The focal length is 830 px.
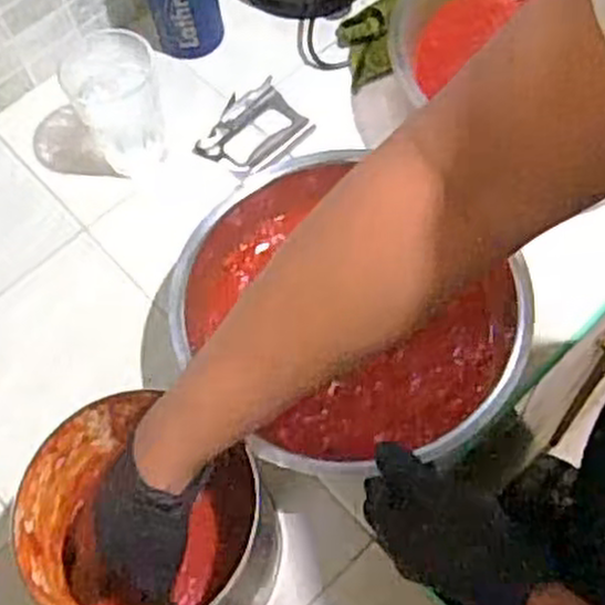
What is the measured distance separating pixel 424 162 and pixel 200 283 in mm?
383

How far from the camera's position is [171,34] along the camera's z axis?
84.8 cm

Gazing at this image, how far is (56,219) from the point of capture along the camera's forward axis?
2.654ft

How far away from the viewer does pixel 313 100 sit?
2.944ft

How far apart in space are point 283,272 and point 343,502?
0.28m

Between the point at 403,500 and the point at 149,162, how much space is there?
1.433ft

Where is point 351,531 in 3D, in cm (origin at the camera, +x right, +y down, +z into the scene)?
(3.8, 17.7, 66.5)

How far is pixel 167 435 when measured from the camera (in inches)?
19.54

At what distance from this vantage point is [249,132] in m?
0.84

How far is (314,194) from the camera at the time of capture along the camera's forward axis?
72.4 cm

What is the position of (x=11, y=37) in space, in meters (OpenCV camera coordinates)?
(-0.293, -0.268, 0.826)

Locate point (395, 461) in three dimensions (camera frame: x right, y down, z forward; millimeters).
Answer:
(65, 110, 590)

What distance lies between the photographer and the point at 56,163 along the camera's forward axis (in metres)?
0.84

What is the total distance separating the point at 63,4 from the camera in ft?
2.77

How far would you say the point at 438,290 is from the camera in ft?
1.38
